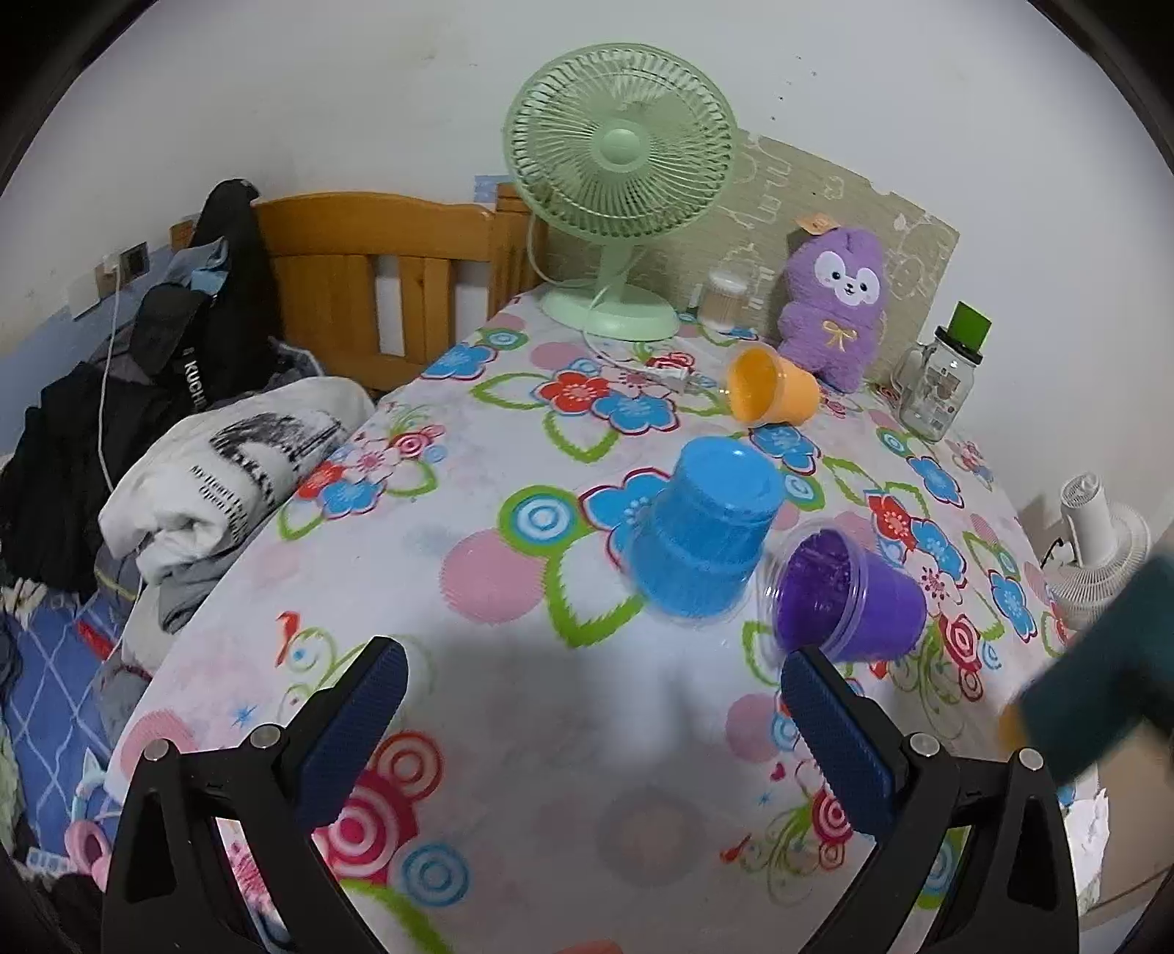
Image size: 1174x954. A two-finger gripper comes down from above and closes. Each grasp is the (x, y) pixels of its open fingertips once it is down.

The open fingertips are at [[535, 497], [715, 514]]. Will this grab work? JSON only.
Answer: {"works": false, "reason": "finger_hits_object"}

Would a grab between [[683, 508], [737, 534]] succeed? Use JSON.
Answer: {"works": false, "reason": "too_narrow"}

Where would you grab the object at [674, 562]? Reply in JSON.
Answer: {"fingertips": [[638, 486], [781, 556]]}

